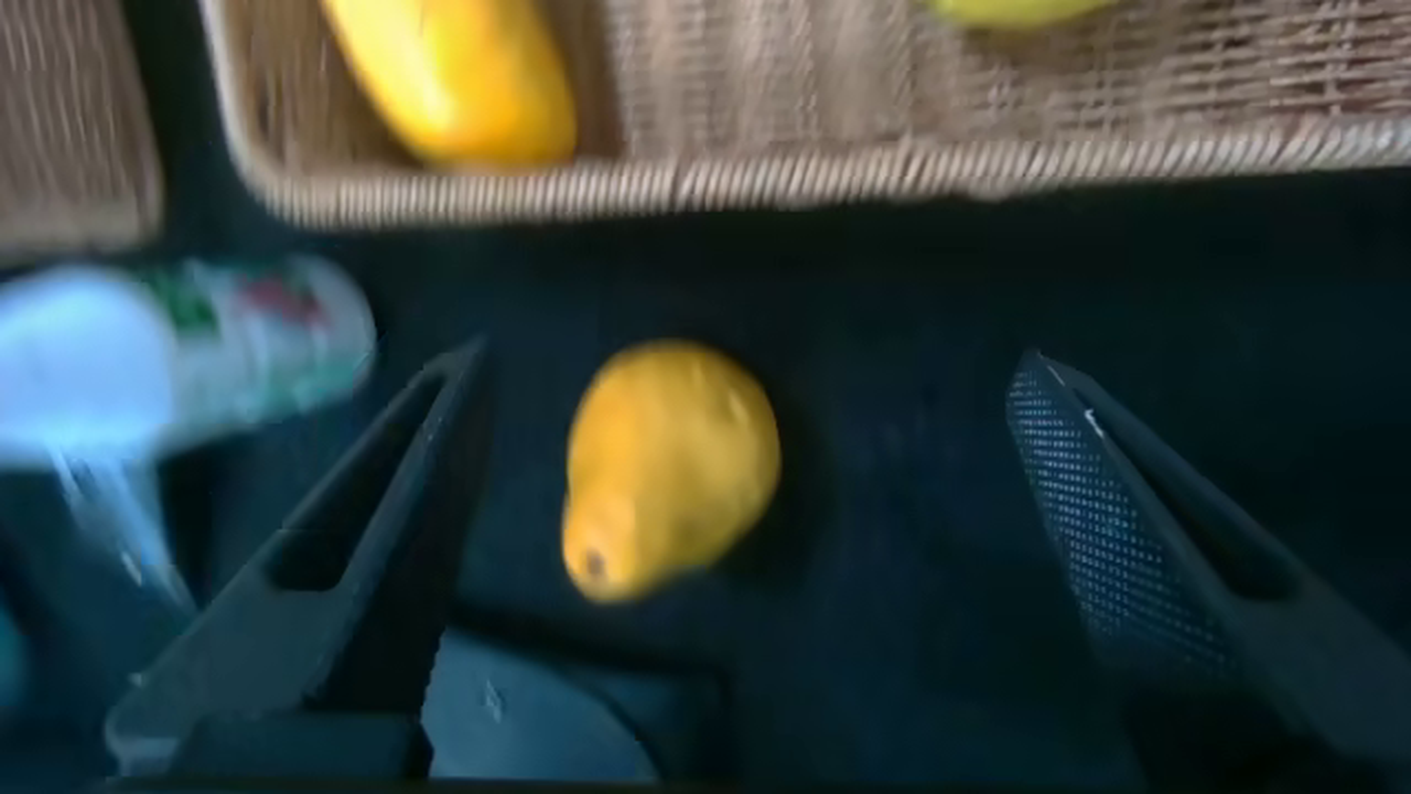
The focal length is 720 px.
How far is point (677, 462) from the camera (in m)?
0.20
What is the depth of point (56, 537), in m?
0.36
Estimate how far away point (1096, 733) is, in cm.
24.9
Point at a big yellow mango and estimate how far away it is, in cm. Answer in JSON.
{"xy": [453, 58], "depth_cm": 20.1}
